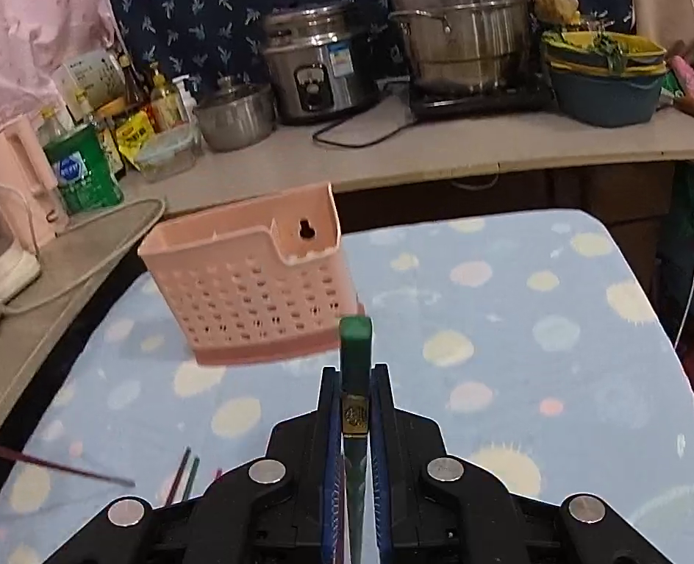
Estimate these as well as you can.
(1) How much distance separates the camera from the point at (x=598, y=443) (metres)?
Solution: 0.287m
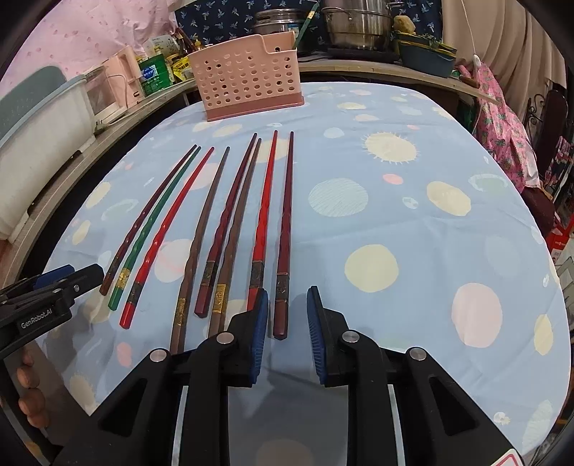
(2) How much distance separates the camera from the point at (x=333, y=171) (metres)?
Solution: 0.198m
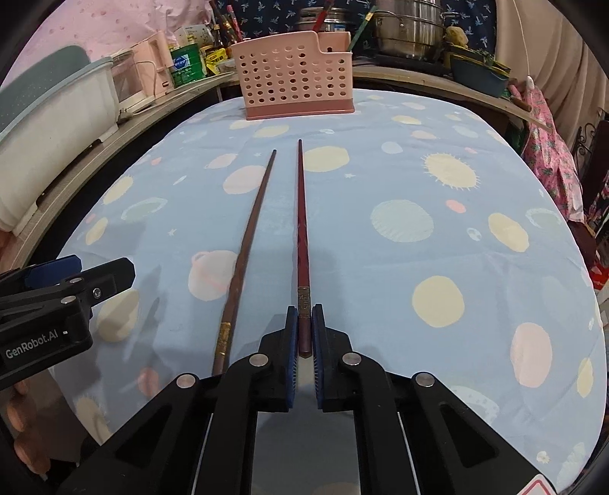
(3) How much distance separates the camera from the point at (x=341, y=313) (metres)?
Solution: 0.128m
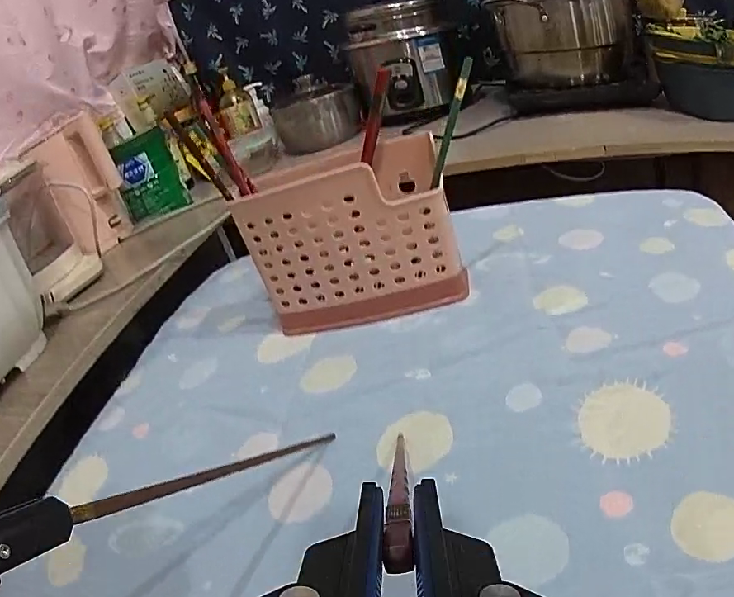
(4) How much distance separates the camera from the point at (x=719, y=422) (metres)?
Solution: 0.252m
